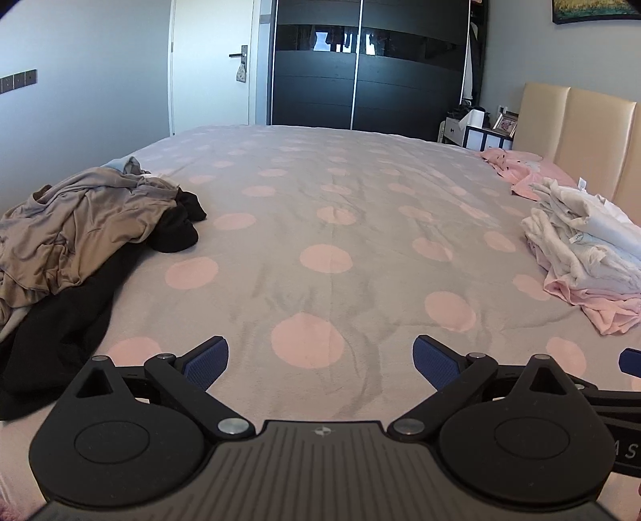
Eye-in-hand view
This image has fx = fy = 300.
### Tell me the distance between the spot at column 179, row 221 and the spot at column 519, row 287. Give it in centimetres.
52.3 cm

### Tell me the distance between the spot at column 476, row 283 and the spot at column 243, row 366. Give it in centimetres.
33.5 cm

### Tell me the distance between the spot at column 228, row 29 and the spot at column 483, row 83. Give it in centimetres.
221.1 cm

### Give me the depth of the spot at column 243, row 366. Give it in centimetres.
25.7 cm

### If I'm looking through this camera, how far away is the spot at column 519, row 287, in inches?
15.5 in

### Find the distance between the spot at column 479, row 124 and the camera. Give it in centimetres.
153.0 cm

